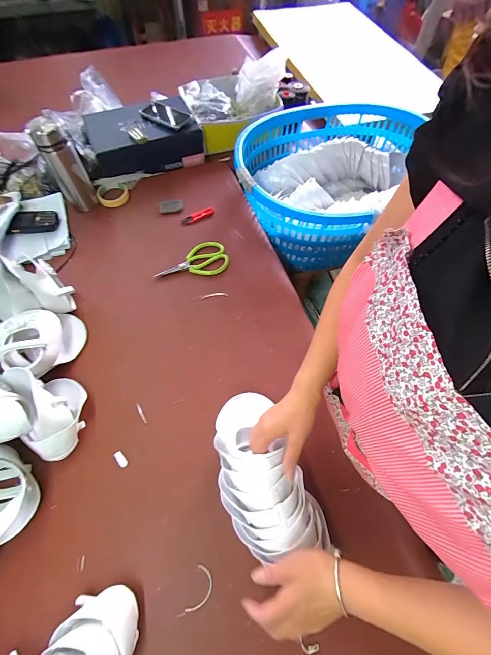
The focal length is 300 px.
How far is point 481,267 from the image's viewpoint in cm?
19.3

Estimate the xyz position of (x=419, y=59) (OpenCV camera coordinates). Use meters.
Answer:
(1.139, -1.755, 1.985)

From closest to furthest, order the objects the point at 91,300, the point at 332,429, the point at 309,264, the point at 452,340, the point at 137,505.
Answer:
the point at 452,340
the point at 137,505
the point at 332,429
the point at 91,300
the point at 309,264

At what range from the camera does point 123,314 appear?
73.0cm

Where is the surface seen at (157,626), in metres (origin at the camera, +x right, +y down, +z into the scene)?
(-0.133, 0.454, 0.459)

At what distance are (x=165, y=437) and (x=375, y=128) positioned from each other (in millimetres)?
1084

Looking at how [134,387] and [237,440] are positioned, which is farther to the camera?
[134,387]

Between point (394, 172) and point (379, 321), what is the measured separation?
0.968 meters

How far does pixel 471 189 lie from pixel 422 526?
28.2 cm

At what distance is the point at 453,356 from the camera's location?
8.02 inches

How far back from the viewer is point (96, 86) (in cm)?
95.7

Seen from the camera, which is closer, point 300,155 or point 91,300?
point 91,300

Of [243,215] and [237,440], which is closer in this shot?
[237,440]

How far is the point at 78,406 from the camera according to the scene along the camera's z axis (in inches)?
23.79

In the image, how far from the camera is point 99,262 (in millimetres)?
802

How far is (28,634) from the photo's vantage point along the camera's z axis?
445 millimetres

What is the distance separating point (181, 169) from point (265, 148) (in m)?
0.269

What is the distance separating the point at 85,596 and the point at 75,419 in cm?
26.9

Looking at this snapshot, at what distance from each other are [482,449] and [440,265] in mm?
125

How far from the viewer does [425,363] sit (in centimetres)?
21.7

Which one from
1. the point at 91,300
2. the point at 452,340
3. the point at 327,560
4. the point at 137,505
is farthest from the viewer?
the point at 91,300

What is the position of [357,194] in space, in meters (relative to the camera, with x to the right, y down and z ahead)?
(0.378, -0.452, 1.025)

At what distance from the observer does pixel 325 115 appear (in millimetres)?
931
